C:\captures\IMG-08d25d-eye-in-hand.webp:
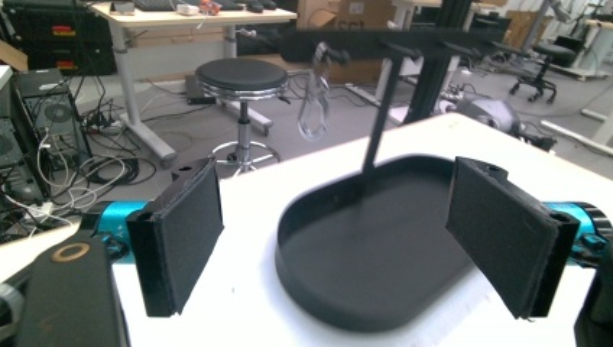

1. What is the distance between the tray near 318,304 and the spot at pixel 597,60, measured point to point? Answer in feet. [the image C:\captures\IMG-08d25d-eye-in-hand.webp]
16.7 ft
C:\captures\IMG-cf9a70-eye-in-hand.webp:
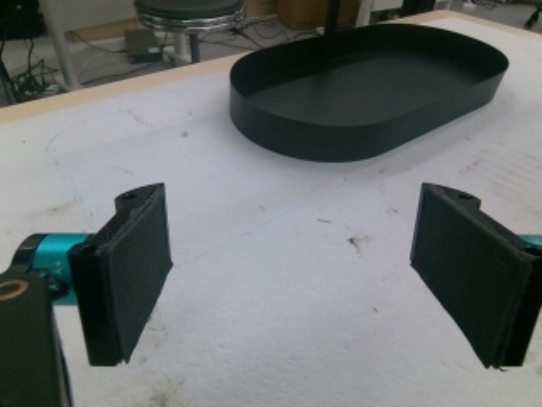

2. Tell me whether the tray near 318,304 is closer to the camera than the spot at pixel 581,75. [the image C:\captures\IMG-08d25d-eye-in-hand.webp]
yes
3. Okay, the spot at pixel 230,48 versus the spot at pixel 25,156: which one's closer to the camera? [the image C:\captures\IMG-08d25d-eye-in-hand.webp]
the spot at pixel 25,156
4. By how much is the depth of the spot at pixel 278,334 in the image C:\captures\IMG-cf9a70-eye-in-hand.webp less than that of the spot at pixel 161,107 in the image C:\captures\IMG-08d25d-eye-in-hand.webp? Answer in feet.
5.5 ft
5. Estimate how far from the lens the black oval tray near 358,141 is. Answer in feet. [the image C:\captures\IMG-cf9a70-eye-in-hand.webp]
0.8 ft
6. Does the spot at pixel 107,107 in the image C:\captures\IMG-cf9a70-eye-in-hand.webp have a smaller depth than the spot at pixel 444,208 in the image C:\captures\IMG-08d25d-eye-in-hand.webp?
yes
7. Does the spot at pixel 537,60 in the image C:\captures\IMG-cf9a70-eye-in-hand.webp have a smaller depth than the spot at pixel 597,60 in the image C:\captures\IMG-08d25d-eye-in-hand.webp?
yes
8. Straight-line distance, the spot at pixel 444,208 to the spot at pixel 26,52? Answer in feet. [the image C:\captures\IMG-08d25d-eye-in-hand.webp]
8.2 ft
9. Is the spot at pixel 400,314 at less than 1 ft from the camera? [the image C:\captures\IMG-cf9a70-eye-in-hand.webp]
yes
